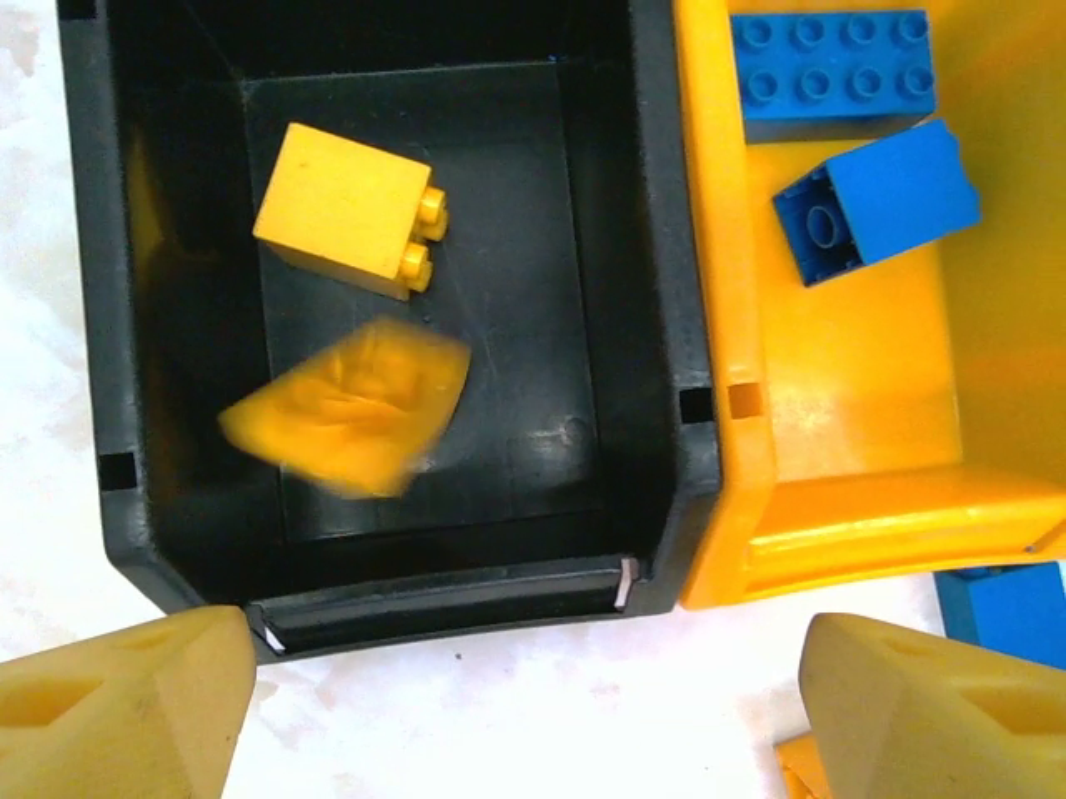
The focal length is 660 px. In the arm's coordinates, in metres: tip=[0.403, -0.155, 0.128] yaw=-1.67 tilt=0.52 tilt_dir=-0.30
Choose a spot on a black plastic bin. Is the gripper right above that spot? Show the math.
Black plastic bin: pixel (560, 503)
Where the gripper would land: (493, 556)
Offset right in the image ≈ 0.023 m
Offset up in the image ≈ 0.010 m
Image right, in the arm's axes = (cos(yaw), sin(yaw)) = (cos(-1.67), sin(-1.67)) = (-0.099, -0.995)
Image up, in the arm's axes = (-sin(yaw), cos(yaw)) = (0.995, -0.099)
Move = offset right * image right + offset up * image up = 0.023 * (-0.099, -0.995) + 0.010 * (0.995, -0.099) = (0.008, -0.024) m
Target = tip + move = (0.403, -0.155) + (0.008, -0.024) = (0.411, -0.179) m
Length of the move = sqrt(0.008^2 + (-0.024)^2) = 0.025 m
Lined up (within 0.02 m)? 0.025 >= 0.02, so no
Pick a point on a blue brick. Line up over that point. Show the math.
Blue brick: pixel (893, 195)
Where the gripper would land: (493, 556)
Offset right in the image ≈ 0.110 m
Offset up in the image ≈ 0.099 m
Image right, in the arm's axes = (cos(yaw), sin(yaw)) = (cos(-1.67), sin(-1.67)) = (-0.099, -0.995)
Image up, in the arm's axes = (-sin(yaw), cos(yaw)) = (0.995, -0.099)
Move = offset right * image right + offset up * image up = 0.110 * (-0.099, -0.995) + 0.099 * (0.995, -0.099) = (0.088, -0.119) m
Target = tip + move = (0.403, -0.155) + (0.088, -0.119) = (0.491, -0.274) m
Length of the move = sqrt(0.088^2 + (-0.119)^2) = 0.148 m
Lined up already (within 0.02 m)? 0.148 >= 0.02, so no
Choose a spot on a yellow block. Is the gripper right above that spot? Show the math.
Yellow block: pixel (350, 212)
Where the gripper would land: (493, 556)
Offset right in the image ≈ -0.038 m
Offset up in the image ≈ 0.089 m
Image right, in the arm's axes = (cos(yaw), sin(yaw)) = (cos(-1.67), sin(-1.67)) = (-0.099, -0.995)
Image up, in the arm's axes = (-sin(yaw), cos(yaw)) = (0.995, -0.099)
Move = offset right * image right + offset up * image up = -0.038 * (-0.099, -0.995) + 0.089 * (0.995, -0.099) = (0.092, 0.029) m
Target = tip + move = (0.403, -0.155) + (0.092, 0.029) = (0.495, -0.126) m
Length of the move = sqrt(0.092^2 + 0.029^2) = 0.096 m
Lined up (within 0.02 m)? 0.096 >= 0.02, so no
